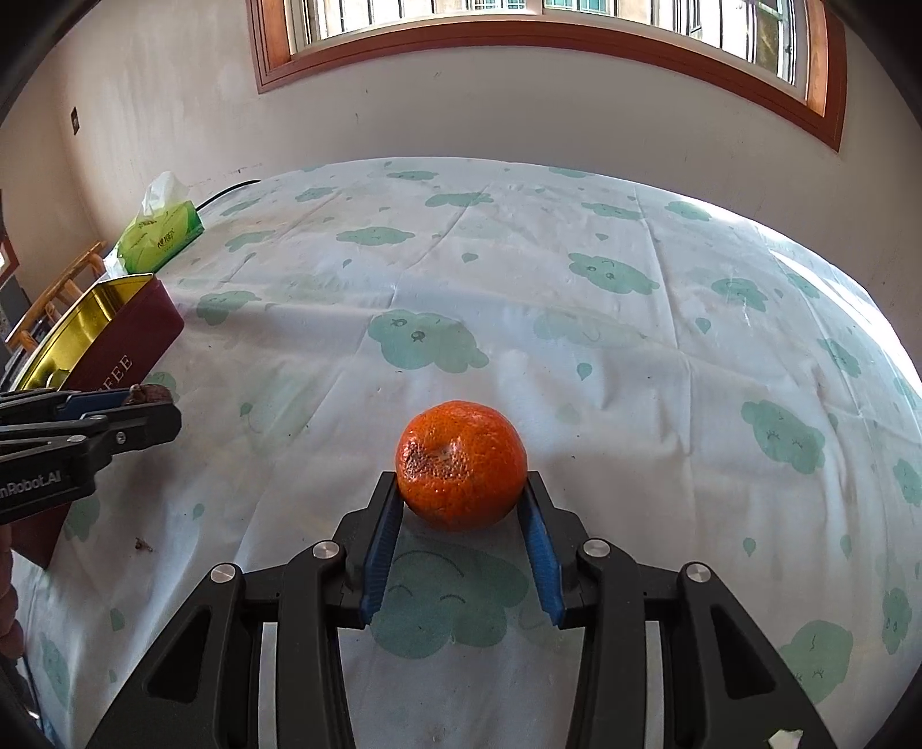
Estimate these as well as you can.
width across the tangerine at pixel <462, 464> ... 4.0cm
